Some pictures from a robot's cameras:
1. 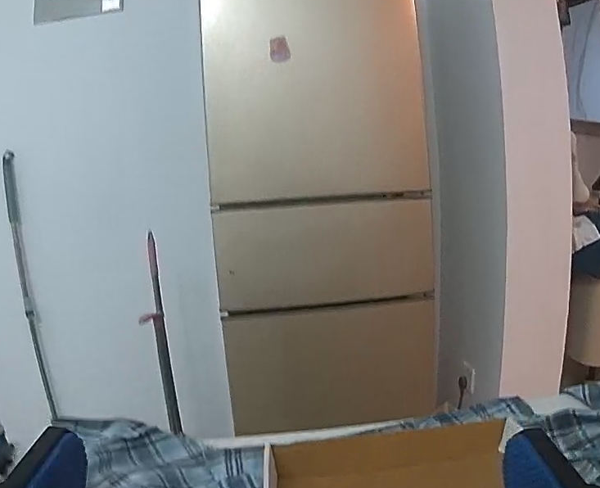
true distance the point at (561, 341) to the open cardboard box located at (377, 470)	119.7 centimeters
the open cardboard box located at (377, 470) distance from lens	43.5 centimeters
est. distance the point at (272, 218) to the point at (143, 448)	73.3 centimeters
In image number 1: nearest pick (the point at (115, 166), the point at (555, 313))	the point at (555, 313)
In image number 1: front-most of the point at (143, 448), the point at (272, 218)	the point at (143, 448)
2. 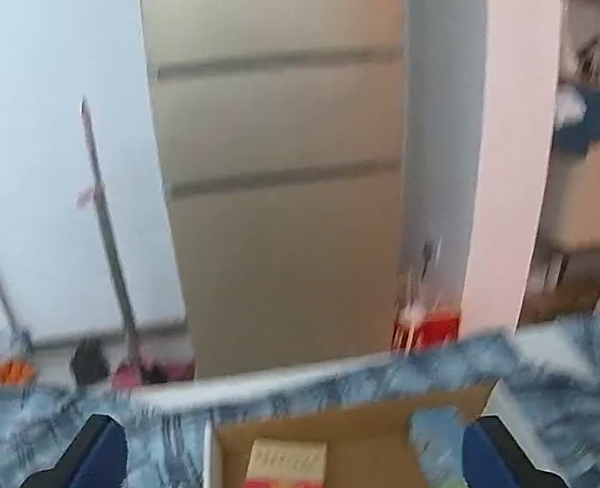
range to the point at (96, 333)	169.3 centimeters
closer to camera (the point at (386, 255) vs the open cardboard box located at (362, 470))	the open cardboard box located at (362, 470)
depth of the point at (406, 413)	38.3 centimeters
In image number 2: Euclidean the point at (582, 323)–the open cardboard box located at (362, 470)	32.0 centimeters
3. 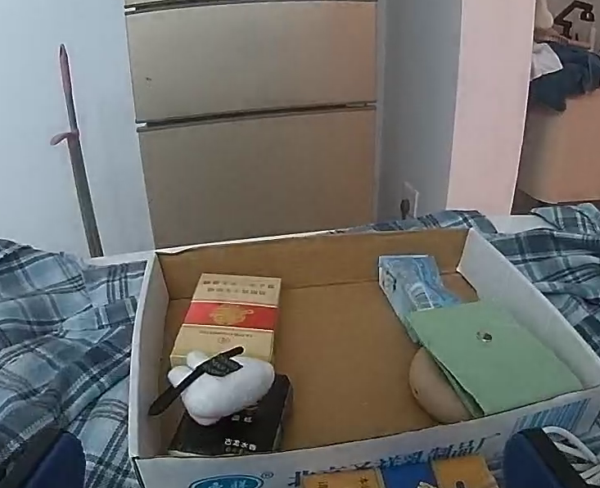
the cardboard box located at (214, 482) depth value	19.0 centimeters
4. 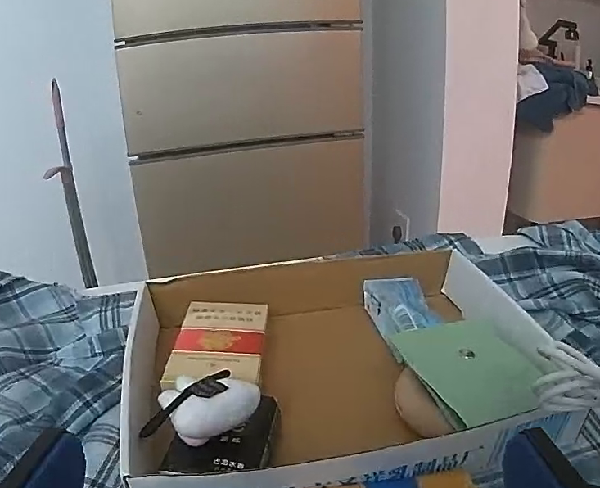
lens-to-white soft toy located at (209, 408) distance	20.9 centimeters
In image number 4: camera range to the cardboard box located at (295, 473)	19.5 centimeters
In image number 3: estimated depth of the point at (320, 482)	19.3 centimeters
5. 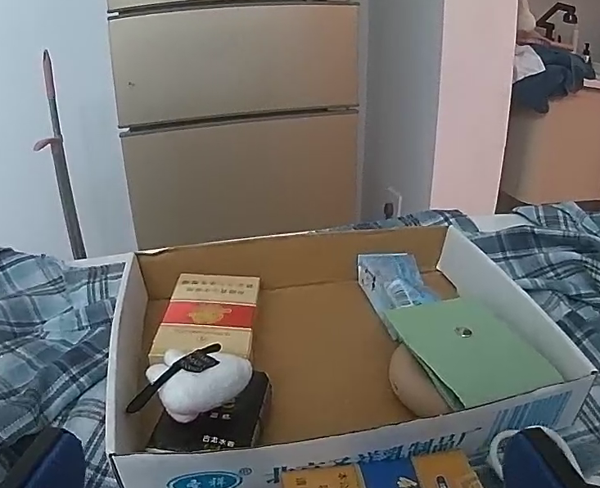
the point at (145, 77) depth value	94.6 centimeters
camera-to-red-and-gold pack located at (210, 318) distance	29.2 centimeters
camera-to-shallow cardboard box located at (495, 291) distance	32.0 centimeters
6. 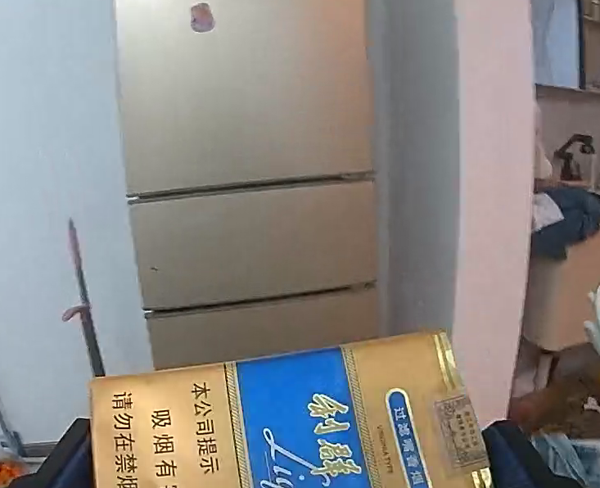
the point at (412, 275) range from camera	153.8 centimeters
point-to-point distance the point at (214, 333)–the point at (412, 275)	71.6 centimeters
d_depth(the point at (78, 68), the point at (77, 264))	18.1 centimeters
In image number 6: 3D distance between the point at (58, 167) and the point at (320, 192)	85.0 centimeters
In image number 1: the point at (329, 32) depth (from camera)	110.6 centimeters
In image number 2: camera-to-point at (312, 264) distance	115.7 centimeters
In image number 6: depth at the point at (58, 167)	139.1 centimeters
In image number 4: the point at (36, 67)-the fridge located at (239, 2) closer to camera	the fridge located at (239, 2)
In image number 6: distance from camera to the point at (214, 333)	107.5 centimeters
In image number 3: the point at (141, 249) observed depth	163.0 centimeters
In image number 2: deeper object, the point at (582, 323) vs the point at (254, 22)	the point at (254, 22)
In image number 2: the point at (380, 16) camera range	95.3 centimeters
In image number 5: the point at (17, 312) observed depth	32.1 centimeters
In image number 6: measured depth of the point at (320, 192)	105.7 centimeters
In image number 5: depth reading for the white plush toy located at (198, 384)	20.3 centimeters
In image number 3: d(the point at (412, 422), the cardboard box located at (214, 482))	11.4 centimeters
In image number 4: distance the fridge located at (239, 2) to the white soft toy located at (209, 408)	92.7 centimeters
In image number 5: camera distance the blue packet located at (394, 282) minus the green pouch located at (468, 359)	7.3 centimeters
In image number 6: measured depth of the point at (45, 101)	133.6 centimeters
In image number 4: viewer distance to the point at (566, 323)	34.0 centimeters
